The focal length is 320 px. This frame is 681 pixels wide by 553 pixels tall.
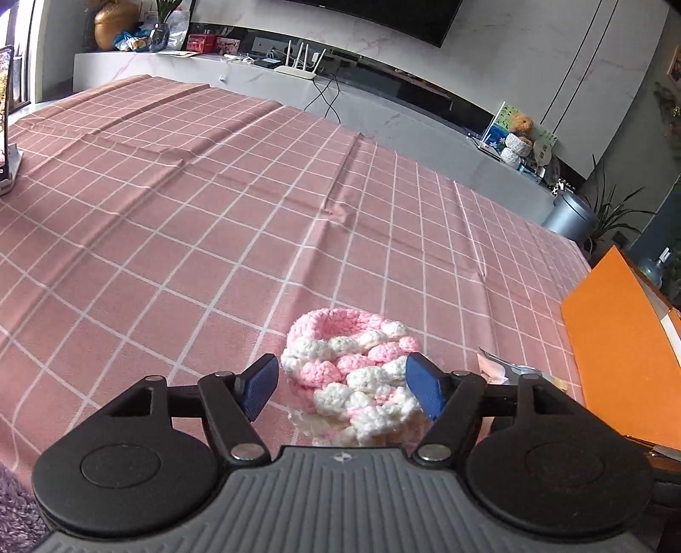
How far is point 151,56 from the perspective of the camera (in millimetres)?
1131

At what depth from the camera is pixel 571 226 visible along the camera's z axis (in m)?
1.229

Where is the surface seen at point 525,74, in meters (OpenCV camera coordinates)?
(0.946, -1.089, 1.163)

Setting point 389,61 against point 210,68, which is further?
point 389,61

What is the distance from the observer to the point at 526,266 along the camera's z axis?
0.392 meters

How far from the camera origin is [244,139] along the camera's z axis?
372mm

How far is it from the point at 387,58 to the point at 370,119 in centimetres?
39.9

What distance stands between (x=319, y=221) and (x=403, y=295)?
0.341 ft

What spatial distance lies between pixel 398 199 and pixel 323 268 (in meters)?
0.185

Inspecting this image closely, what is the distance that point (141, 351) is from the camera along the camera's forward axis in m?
0.154

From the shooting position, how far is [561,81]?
112.1 centimetres

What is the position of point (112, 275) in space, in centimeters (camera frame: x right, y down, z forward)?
(-15.9, -0.6, 17.8)

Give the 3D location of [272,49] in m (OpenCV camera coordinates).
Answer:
(-0.370, -1.245, 1.310)

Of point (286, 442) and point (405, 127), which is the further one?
point (405, 127)

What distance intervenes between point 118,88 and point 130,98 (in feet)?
0.335

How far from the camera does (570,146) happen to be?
1344 mm

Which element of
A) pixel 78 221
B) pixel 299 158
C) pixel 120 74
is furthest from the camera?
pixel 120 74

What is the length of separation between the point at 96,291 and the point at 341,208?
241 millimetres

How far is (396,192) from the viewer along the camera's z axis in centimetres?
40.0

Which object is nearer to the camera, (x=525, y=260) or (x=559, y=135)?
(x=525, y=260)

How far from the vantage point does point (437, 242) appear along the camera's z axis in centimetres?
34.4

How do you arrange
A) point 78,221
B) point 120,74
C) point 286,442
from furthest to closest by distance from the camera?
point 120,74 > point 78,221 > point 286,442

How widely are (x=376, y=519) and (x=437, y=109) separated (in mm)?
1762
